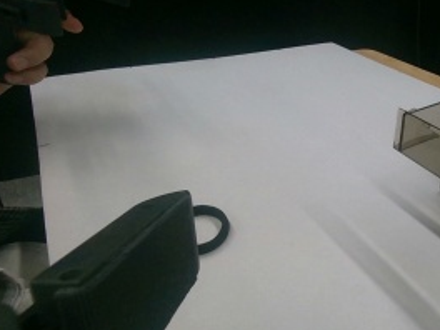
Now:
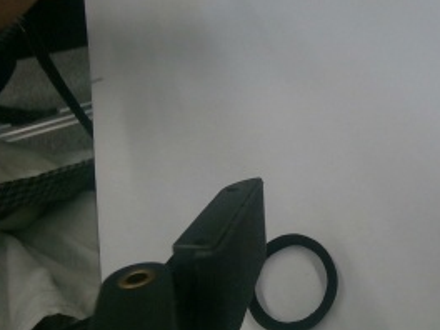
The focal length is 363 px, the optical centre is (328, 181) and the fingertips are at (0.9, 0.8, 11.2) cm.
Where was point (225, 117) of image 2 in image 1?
[151, 159]
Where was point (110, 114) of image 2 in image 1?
[57, 163]
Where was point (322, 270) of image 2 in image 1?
[218, 223]
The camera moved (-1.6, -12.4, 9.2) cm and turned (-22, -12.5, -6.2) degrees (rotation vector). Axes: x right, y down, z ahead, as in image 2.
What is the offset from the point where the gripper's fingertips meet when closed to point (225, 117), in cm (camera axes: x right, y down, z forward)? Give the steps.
Match in image 1: (151, 159)
Lens distortion: small
Without the rotation = (151, 159) rotated by (22, 12.5, 6.2) degrees = (239, 0)
Shift in y = 0 - 117 = -117 px
Pixels from centre = 0 - 181 = -181 px
Depth = (focal length × move down - pixels from centre × move ahead) / shift = (363 × (-12.4) - (-181) × 9.2) / (-117) = (-4501.2 - (-1665.2)) / (-117) = -2836 / (-117) = 24.2 cm
Right of the camera = (x - centre x) × depth / focal length = (225 - 328) × 24.2 / 363 = -6.9 cm
Down from the camera = (y - centre y) × depth / focal length = (117 - 181) × 24.2 / 363 = -4.3 cm
Offset = (right, down, depth) - fingertips = (-6.9, -4.3, 24.2) - (0.9, 0.8, 11.2) = (-7.8, -5.1, 13.0) cm
Between the fingers? no
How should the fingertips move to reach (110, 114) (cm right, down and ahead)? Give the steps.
Match in image 1: (57, 163)
Lens distortion: small
Without the rotation = (57, 163) rotated by (22, 12.5, 6.2) degrees = (155, -1)
Shift in y = -1 - 114 = -115 px
Pixels from centre = -1 - 181 = -182 px
Depth = (focal length × move down - pixels from centre × move ahead) / shift = (363 × (-12.4) - (-182) × 9.2) / (-115) = (-4501.2 - (-1674.4)) / (-115) = -2826.8 / (-115) = 24.6 cm
Right of the camera = (x - centre x) × depth / focal length = (110 - 328) × 24.6 / 363 = -14.8 cm
Down from the camera = (y - centre y) × depth / focal length = (114 - 181) × 24.6 / 363 = -4.5 cm
Offset = (right, down, depth) - fingertips = (-14.8, -4.5, 24.6) - (0.9, 0.8, 11.2) = (-15.7, -5.3, 13.4) cm
Between the fingers? no
